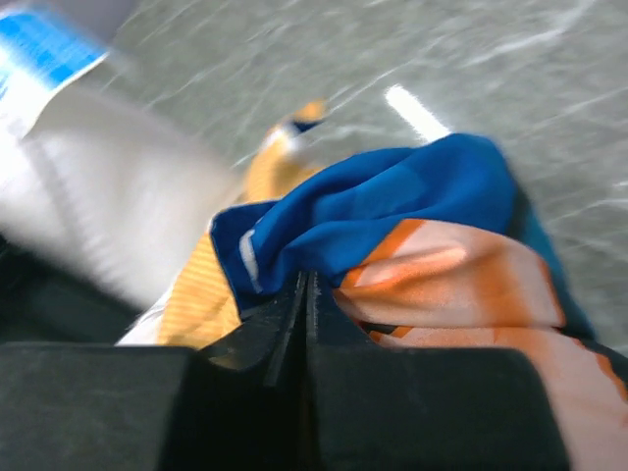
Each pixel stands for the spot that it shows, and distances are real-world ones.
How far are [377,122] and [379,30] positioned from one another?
0.093 metres

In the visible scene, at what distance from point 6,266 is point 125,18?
55.2cm

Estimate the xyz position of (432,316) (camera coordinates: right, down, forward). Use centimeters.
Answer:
(3.1, 2.3, 10.7)

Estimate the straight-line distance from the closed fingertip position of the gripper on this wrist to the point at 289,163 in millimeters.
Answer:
54

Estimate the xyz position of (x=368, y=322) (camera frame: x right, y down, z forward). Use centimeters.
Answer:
(1.3, 2.6, 11.1)

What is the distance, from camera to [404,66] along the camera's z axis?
369mm

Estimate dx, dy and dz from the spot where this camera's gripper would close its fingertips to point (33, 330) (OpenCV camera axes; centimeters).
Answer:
(-11.2, 2.1, 0.6)

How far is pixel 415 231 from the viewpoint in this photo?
4.49 inches

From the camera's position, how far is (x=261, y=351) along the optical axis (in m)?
0.076

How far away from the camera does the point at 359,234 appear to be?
0.392 feet

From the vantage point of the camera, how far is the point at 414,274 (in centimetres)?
10.9

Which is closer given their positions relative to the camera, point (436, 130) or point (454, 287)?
point (454, 287)

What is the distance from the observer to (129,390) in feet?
0.104

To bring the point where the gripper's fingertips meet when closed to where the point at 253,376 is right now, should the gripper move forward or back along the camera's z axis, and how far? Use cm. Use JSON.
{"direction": "back", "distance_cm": 9.0}

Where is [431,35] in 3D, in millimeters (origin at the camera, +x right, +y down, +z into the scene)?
(103, -186, 360)

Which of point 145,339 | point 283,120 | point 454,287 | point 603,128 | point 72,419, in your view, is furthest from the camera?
point 283,120

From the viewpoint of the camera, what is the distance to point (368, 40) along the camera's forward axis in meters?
0.387

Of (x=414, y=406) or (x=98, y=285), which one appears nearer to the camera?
(x=414, y=406)

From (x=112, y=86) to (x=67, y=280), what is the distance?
505 millimetres

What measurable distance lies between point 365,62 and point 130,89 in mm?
358

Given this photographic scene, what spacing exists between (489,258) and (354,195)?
45 mm

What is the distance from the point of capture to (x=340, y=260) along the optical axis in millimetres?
122

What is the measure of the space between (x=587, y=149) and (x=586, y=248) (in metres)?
0.078

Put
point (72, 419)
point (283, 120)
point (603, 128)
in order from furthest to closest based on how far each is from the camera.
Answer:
point (283, 120) → point (603, 128) → point (72, 419)

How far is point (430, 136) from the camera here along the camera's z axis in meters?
0.354

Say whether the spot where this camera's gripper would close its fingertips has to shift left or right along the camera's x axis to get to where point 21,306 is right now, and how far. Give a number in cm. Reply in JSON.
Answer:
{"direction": "left", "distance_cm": 11.8}

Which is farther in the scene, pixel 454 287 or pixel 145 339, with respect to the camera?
pixel 145 339
